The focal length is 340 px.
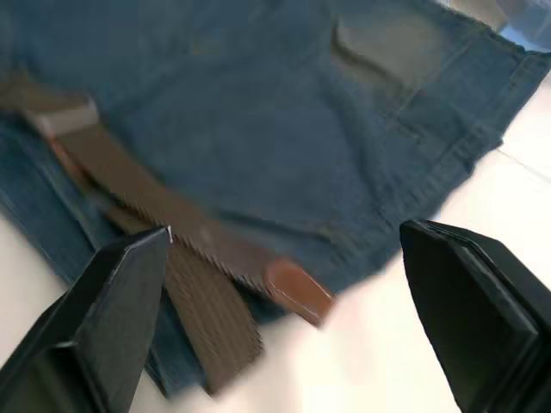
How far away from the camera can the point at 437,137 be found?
27.4cm

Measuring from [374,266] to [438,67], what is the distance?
24.0 centimetres

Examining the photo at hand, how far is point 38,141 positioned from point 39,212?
54 millimetres

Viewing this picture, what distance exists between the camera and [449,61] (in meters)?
0.346

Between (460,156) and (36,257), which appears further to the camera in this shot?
(460,156)

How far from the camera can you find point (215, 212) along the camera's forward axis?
218mm

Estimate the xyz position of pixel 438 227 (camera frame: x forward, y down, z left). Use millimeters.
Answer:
(84, 6, -41)

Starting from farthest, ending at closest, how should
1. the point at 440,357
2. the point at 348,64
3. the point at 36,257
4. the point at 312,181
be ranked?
the point at 348,64 > the point at 312,181 > the point at 36,257 > the point at 440,357

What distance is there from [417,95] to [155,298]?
29.4cm

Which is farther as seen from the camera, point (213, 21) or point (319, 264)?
point (213, 21)

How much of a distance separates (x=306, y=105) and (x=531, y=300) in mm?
242

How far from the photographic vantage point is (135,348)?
0.247ft

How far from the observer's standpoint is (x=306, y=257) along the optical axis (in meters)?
0.212

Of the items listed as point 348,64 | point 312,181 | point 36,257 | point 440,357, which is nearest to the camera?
point 440,357

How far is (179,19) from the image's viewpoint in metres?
0.317

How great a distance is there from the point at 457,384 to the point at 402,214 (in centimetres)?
17.1

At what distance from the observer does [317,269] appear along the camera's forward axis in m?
0.208

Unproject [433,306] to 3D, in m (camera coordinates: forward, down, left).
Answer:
(0.080, 0.025, -0.038)

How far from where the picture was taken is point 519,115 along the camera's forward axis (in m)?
0.313

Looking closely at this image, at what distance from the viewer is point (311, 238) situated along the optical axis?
21.9 cm

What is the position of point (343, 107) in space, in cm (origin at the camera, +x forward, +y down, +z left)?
(28.0, -7.8, -5.6)

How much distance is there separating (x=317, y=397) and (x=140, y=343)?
0.415 ft

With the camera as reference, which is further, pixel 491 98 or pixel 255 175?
pixel 491 98
